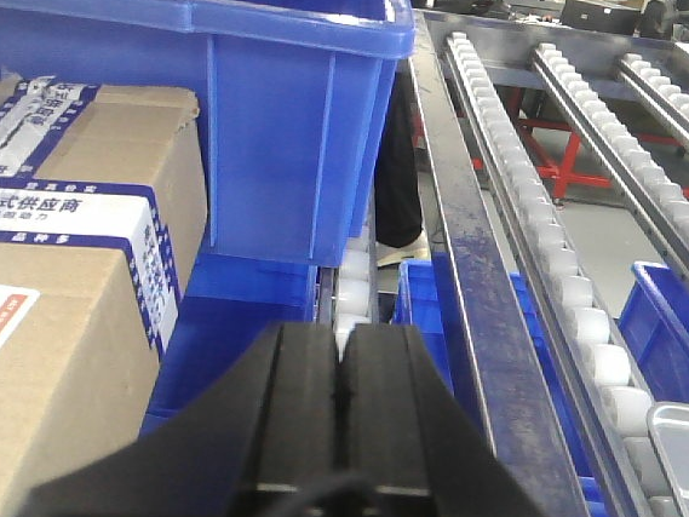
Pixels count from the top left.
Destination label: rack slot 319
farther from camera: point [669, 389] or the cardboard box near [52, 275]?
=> point [669, 389]
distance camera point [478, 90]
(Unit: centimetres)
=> 79.3
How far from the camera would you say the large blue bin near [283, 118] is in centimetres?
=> 34.6
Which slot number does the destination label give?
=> The label gives slot 319.
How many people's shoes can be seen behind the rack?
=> One shoe can be seen.
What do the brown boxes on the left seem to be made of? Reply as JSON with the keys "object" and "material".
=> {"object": "brown boxes", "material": "cardboard"}
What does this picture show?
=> It shows a rack with rows of white rollers, holding blue plastic bins and brown boxes with printed tape, with a dark gripper in the foreground.
